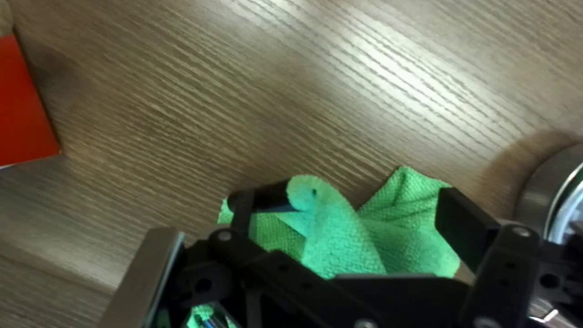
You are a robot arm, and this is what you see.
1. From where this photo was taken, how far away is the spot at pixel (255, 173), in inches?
7.5in
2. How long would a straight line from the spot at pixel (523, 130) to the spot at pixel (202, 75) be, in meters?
0.190m
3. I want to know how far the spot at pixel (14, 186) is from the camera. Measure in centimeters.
18.3cm
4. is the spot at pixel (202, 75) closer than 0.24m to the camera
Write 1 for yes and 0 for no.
1
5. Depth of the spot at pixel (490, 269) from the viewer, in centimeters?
9.0cm
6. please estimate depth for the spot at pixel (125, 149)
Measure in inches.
7.2in
